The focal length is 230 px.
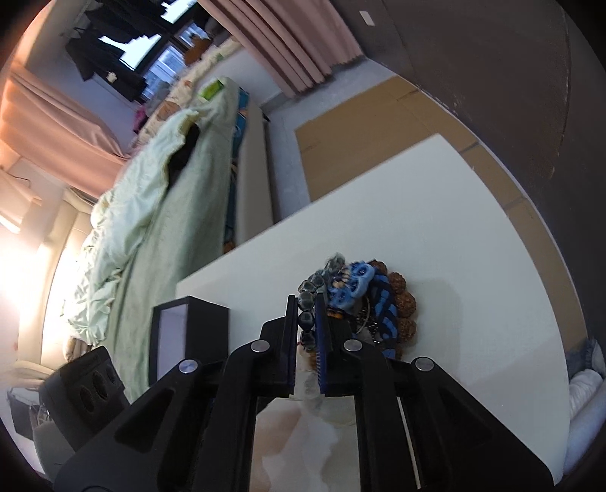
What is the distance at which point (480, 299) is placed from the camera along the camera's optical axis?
0.13m

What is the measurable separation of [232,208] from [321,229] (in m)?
0.52

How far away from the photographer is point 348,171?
0.88 metres

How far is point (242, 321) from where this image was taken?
0.25 m

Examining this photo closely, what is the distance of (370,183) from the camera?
0.744 feet

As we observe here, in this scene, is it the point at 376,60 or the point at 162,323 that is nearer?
the point at 162,323

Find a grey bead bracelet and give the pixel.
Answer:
(309, 299)

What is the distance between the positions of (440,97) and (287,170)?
80.4 cm

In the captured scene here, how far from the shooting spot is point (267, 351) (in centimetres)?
7.9

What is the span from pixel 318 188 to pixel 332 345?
89.5 centimetres

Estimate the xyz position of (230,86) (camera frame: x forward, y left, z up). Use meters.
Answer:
(1.082, 0.426, 0.907)

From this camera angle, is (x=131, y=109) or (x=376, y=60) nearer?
(x=376, y=60)

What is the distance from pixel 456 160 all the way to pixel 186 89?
175.3 cm

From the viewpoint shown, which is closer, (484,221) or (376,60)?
(484,221)

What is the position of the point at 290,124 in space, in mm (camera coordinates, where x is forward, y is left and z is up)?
(1308, 81, 731)

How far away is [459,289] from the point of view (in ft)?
0.47

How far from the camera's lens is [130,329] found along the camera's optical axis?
444 millimetres

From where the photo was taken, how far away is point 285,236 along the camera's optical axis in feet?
0.87
